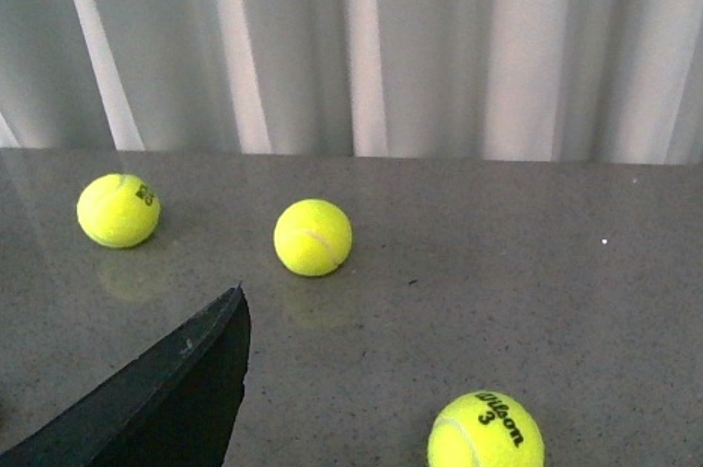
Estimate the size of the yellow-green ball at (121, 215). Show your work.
Physical span: about 7.0 cm
Edges: (95, 179), (140, 242)
Apparent span = sqrt((140 - 95)^2 + (242 - 179)^2) = 77 px
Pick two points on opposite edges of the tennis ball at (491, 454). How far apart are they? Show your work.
Physical span: about 6.5 cm
Edges: (429, 454), (543, 454)
Apparent span = 543 - 429 = 114 px
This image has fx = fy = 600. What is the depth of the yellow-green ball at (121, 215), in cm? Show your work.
Depth = focal length * physical span / apparent span = 600 * 7.0 / 77 = 54.5 cm
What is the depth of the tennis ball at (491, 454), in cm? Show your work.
Depth = focal length * physical span / apparent span = 600 * 6.5 / 114 = 34.2 cm
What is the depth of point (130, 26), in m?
0.67
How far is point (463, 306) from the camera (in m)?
0.50
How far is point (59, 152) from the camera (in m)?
0.72
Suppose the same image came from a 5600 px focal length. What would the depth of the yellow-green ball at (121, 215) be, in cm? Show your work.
Depth = focal length * physical span / apparent span = 5600 * 7.0 / 77 = 509.1 cm
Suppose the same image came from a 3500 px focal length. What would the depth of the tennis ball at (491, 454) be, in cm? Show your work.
Depth = focal length * physical span / apparent span = 3500 * 6.5 / 114 = 199.6 cm
